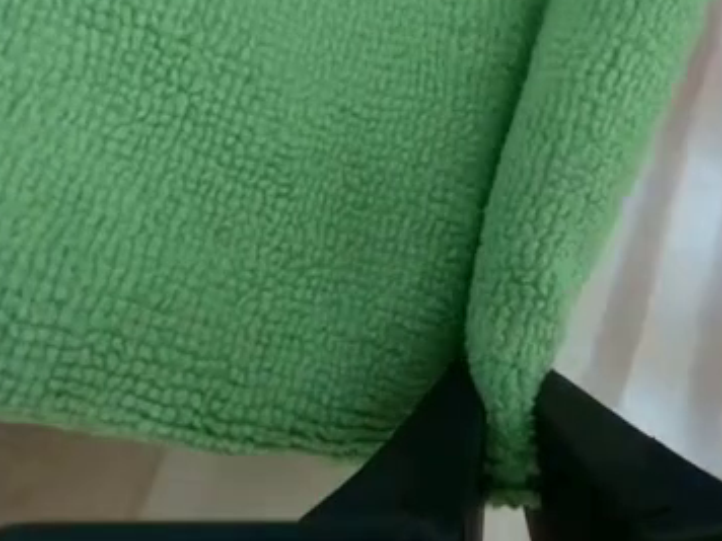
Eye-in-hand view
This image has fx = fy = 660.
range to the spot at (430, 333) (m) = 0.11
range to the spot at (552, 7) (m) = 0.11
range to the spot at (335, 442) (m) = 0.10
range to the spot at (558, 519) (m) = 0.08
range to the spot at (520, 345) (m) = 0.09
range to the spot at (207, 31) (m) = 0.10
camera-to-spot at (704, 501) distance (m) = 0.06
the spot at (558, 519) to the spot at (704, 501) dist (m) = 0.02
